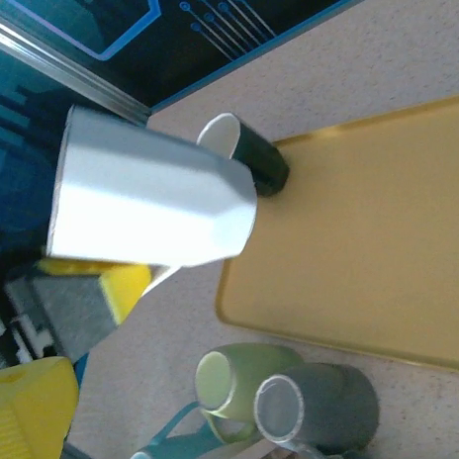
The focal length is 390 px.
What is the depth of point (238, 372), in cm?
36.0
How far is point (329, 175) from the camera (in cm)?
48.3
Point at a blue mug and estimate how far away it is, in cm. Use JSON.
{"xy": [176, 451], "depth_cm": 41.4}
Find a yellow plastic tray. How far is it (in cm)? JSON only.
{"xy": [401, 246], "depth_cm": 39.2}
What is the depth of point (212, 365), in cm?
37.9
